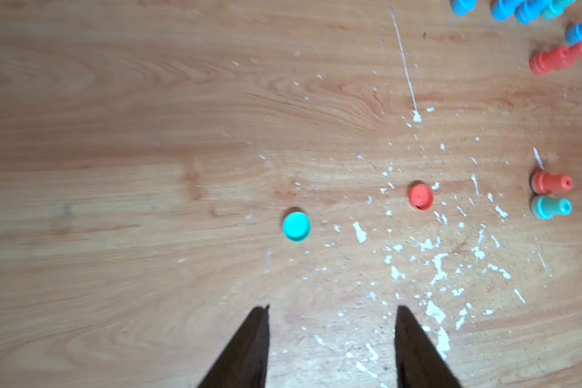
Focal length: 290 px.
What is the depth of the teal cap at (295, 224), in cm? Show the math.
Actual size ≈ 2.9 cm
Edges: (285, 214), (307, 236)
Size in the image = √((307 - 285)² + (236 - 214)²) = 31 px
Depth = focal length · actual size / size in the image = 290 · 2.9 / 31 = 27.1 cm
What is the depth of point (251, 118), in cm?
28.7
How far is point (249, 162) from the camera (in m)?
0.279
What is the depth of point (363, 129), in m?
0.314
